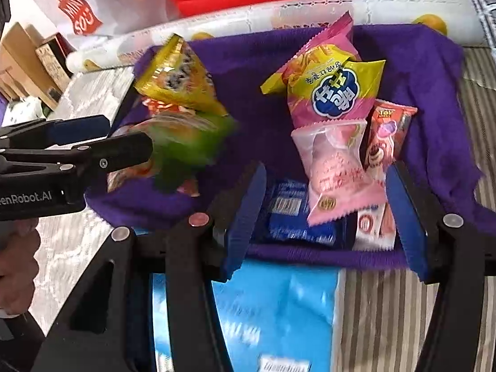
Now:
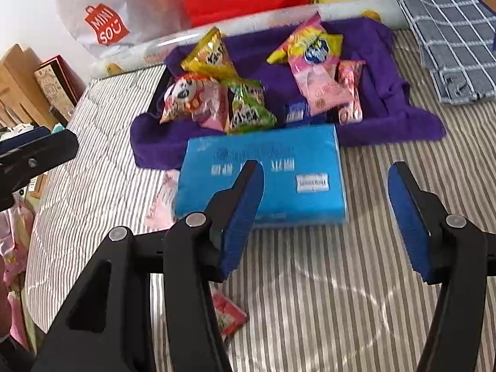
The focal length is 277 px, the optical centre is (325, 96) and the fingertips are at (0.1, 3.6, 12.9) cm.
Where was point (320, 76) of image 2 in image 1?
[334, 150]
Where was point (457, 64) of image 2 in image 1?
out of view
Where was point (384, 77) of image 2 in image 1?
[443, 147]
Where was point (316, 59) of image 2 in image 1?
[333, 107]
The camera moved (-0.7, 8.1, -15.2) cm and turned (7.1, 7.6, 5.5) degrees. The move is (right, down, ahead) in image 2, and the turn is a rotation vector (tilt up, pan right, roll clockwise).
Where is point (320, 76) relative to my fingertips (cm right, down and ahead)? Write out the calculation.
Match in image 1: (334, 150)
Lens distortion: small
With the camera's turn undone = (334, 150) rotated by (-7.1, -7.6, -5.5) degrees = (304, 188)
Shift in y = 188 − 76 = 112 px
Pixels from centre = 188 − 96 = 92 px
Depth = (focal length × move down − pixels from centre × move ahead) ÷ shift = (277 × 8.1 − 92 × (-15.2)) ÷ 112 = (2243.7 − (-1398.4)) ÷ 112 = 3642.1 ÷ 112 = 32.5 cm
Right of the camera = (x − centre x) × depth ÷ focal length = (320 − 325) × 32.5 ÷ 277 = -0.6 cm
Down from the camera = (y − centre y) × depth ÷ focal length = (76 − 96) × 32.5 ÷ 277 = -2.3 cm
Offset = (right, down, depth) − fingertips = (-0.6, -2.3, 32.5) − (0.1, 3.6, 12.9) = (-0.7, -5.9, 19.6) cm
Between the fingers? no
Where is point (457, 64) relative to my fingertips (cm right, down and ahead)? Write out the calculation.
Match in image 1: out of view, so can't triangulate
Depth by eye ≈ 32.3 cm
Right of the camera ≈ 16.9 cm
Down from the camera ≈ -4.1 cm
Offset = (right, down, depth) − fingertips = (16.9, -4.1, 32.3) − (0.1, 3.6, 12.9) = (16.8, -7.7, 19.4) cm
Between the fingers? no
